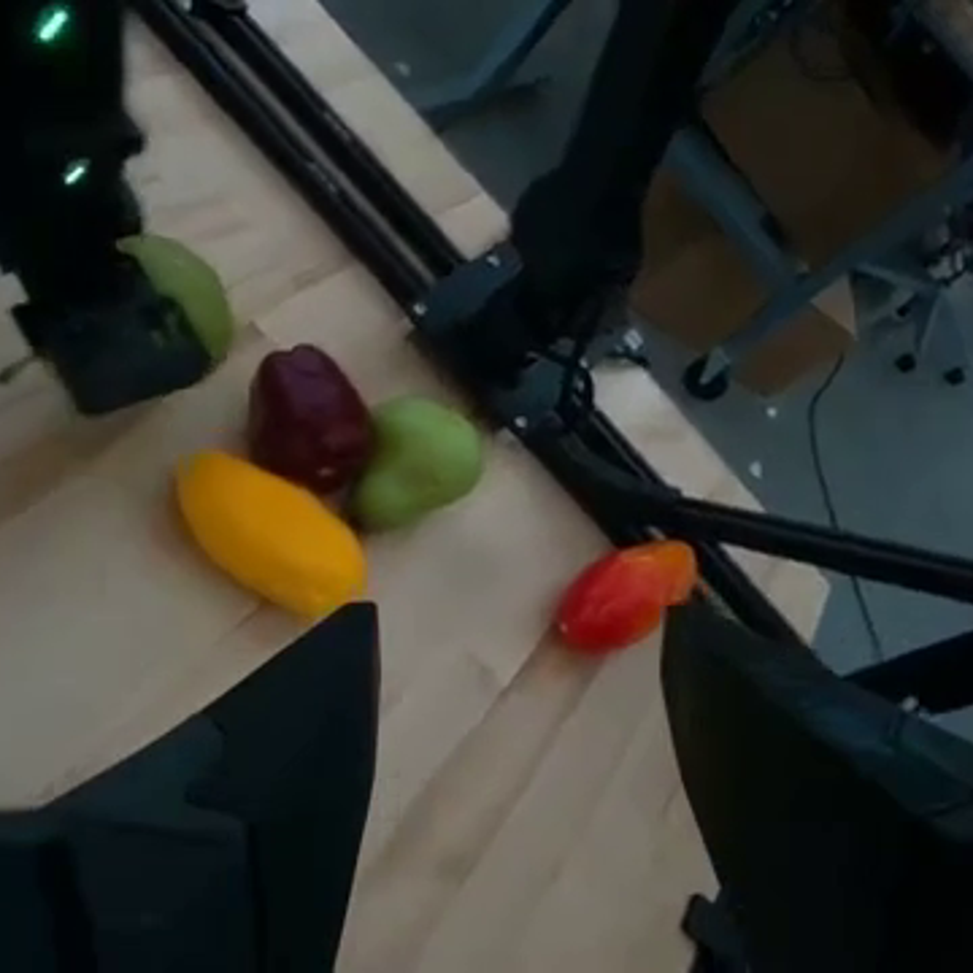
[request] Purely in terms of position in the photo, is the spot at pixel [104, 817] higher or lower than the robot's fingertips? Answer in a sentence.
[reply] In the photo, the spot at pixel [104, 817] appears lower than the robot's fingertips.
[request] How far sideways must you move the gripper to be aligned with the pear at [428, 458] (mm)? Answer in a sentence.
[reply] In the left-right direction, the pear at [428, 458] is displaced from the claw by 24 mm left.
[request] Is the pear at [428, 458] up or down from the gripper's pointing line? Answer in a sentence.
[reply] For pointing at the pear at [428, 458], the required vertical shift in the gripper's frame is down.
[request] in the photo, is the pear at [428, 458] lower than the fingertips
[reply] No.
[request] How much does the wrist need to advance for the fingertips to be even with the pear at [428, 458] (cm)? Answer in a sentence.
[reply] The axial distance from the jaws to the pear at [428, 458] is 38.9 cm.
